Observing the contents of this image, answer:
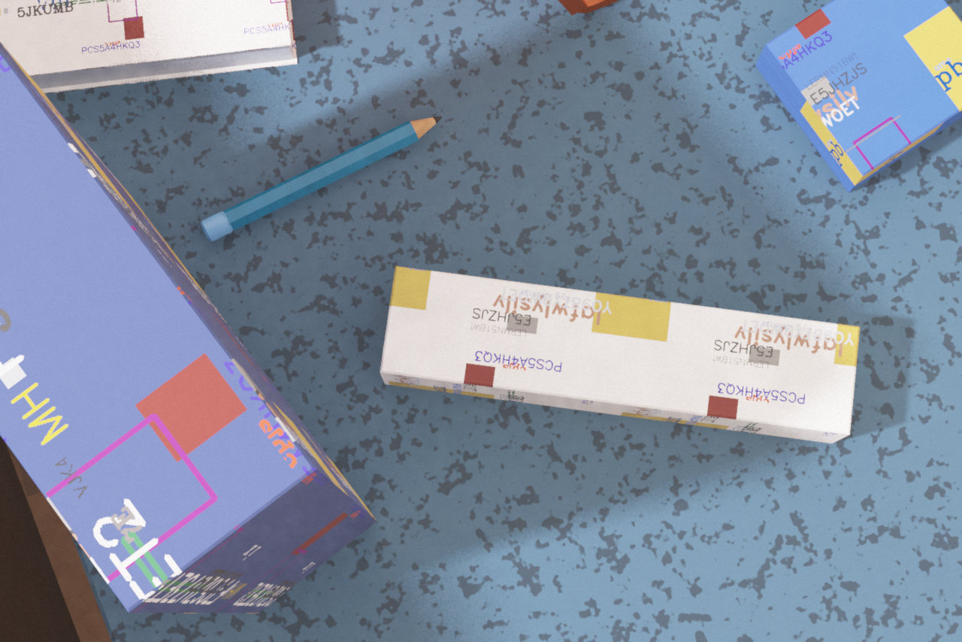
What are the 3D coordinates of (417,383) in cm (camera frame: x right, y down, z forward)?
(-2.7, 2.6, 68.2)

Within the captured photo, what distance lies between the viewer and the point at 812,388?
2.168 ft

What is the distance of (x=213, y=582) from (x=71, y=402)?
0.086 metres

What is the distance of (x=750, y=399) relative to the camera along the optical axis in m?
0.660

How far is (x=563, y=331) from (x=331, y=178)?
126mm

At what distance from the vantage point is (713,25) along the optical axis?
72.6cm

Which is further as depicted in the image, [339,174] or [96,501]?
[339,174]

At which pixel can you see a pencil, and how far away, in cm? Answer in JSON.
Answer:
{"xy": [316, 178], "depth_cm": 70.4}

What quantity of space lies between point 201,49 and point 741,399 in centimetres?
27.4

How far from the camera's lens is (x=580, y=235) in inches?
27.92

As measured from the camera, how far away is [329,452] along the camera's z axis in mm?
693

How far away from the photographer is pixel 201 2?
70.2cm

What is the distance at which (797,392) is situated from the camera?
66.0cm

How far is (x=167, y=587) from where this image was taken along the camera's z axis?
0.441 metres

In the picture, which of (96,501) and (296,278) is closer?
(96,501)

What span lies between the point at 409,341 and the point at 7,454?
900 mm

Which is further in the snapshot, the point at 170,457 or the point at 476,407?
the point at 476,407

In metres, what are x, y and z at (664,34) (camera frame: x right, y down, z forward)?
(0.082, -0.128, 0.726)
